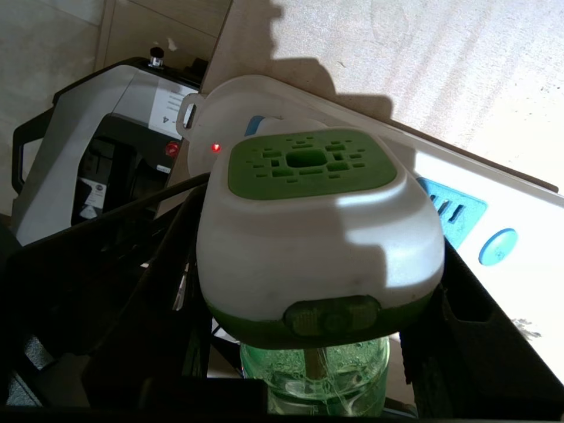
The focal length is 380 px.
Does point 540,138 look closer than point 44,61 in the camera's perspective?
Yes

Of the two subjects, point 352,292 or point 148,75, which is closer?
point 352,292

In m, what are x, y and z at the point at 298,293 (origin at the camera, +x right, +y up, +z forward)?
(0.003, -0.016, 0.075)

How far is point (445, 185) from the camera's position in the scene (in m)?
0.168

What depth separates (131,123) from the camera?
2.453ft

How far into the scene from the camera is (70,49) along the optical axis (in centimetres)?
97.2

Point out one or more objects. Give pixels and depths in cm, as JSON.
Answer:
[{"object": "power strip", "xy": [540, 274], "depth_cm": 20.8}]

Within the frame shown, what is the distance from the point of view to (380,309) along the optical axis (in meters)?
0.078

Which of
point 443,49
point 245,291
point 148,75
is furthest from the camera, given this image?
point 148,75

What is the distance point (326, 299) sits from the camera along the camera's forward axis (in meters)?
0.076

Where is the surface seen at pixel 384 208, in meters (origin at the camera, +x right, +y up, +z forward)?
(0.020, 0.001, 0.076)

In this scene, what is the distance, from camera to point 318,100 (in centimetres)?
15.3

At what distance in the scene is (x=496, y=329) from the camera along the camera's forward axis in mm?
77

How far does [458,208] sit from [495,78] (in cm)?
5.9

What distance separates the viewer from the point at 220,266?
0.250 feet

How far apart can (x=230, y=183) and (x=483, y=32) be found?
13.8cm

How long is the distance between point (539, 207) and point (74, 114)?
31.67 inches

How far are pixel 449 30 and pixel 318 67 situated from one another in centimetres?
5.6
